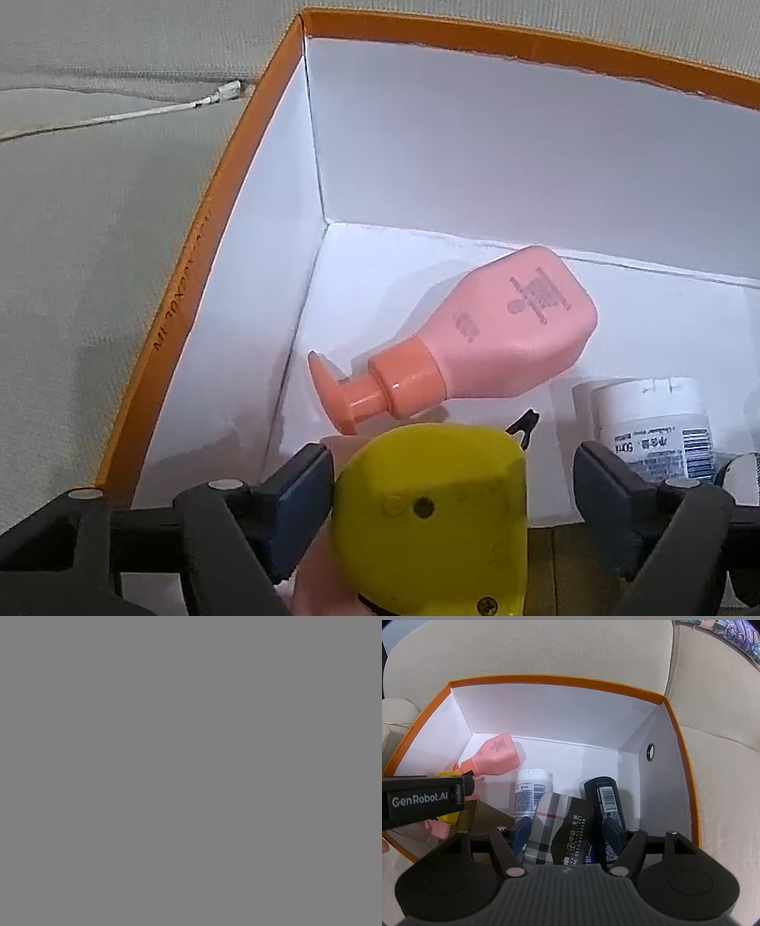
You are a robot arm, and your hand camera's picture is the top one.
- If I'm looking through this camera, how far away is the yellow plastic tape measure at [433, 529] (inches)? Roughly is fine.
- around 5 in
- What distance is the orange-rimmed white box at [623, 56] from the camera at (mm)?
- around 183 mm
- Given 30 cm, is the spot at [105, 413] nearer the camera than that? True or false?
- true
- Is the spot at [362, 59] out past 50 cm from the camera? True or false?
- false
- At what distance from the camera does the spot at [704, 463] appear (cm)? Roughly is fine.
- around 19 cm
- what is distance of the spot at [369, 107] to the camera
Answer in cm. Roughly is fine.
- around 22 cm
